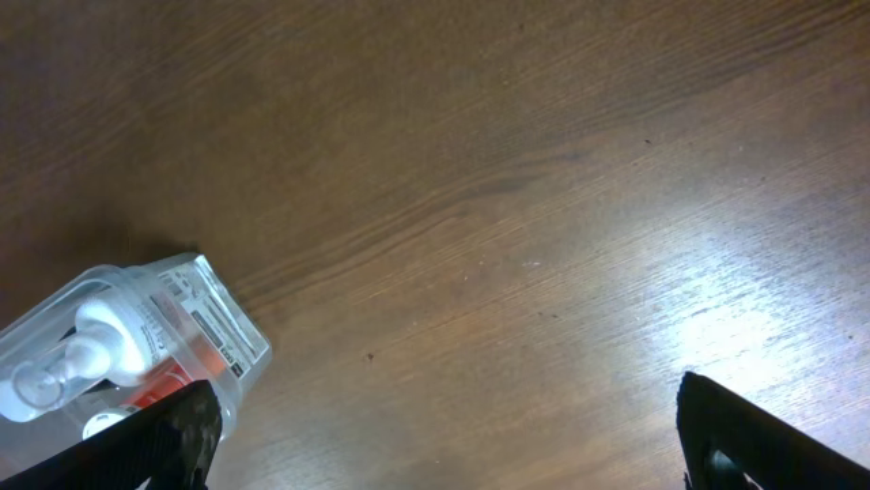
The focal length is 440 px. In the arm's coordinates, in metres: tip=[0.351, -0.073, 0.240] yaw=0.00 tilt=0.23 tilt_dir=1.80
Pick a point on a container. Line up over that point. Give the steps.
Container: pixel (140, 319)
Going straight down, the gripper lands at: (450, 224)
Offset right in the image ≈ -0.183 m
Offset up in the image ≈ -0.046 m
Image right, in the arm's axes = (cos(yaw), sin(yaw)) = (cos(0.00), sin(0.00)) = (1.000, 0.000)
Image up, in the arm's axes = (-sin(yaw), cos(yaw)) = (0.000, 1.000)
Move = offset right × image right + offset up × image up = -0.183 × (1.000, 0.000) + (-0.046) × (0.000, 1.000) = (-0.183, -0.046) m
Goal = tip + move = (0.351, -0.073) + (-0.183, -0.046) = (0.168, -0.119) m
Length of the move = √((-0.183)² + (-0.046)²) = 0.189 m
Lined up already (within 0.02 m)? 0.189 ≥ 0.02, so no
